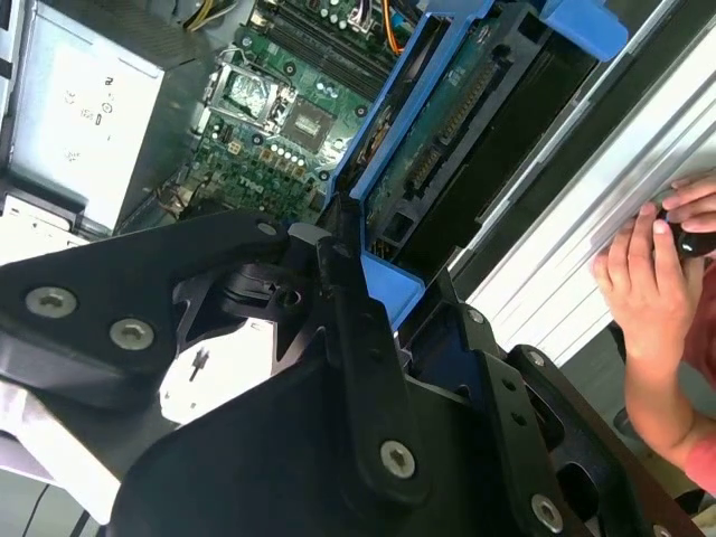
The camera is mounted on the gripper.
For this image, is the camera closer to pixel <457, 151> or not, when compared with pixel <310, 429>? No
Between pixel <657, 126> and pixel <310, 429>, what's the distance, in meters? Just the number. 0.511
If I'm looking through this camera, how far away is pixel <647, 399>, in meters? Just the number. 0.604
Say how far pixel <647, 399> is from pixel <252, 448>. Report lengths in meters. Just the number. 0.700
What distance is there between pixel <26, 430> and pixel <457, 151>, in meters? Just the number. 0.106
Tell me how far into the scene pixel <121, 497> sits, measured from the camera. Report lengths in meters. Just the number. 0.052
